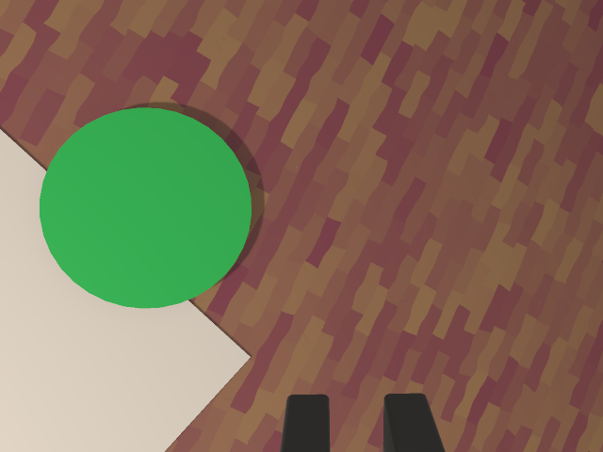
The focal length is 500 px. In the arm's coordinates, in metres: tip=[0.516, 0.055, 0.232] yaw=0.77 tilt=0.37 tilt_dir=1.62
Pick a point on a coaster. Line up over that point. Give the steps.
Coaster: pixel (145, 207)
Going straight down, the gripper lands at: (259, 315)
Gap right in the picture ~ -0.057 m
Gap up in the picture ~ 0.057 m
Picture right, in the arm's axes = (cos(yaw), sin(yaw)) = (cos(0.77), sin(0.77)) = (0.718, 0.696)
Picture up, in the arm's axes = (-sin(yaw), cos(yaw)) = (-0.696, 0.718)
Move = gap right * picture right + gap up * picture up = -0.057 * (0.718, 0.696) + 0.057 * (-0.696, 0.718) = (-0.081, 0.001) m
Target = tip + move = (0.516, 0.055) + (-0.081, 0.001) = (0.435, 0.056) m
Distance to move = sqrt((-0.081)**2 + 0.001**2) = 0.081 m
Already lined up (within 0.02 m)? 0.081 >= 0.02, so no
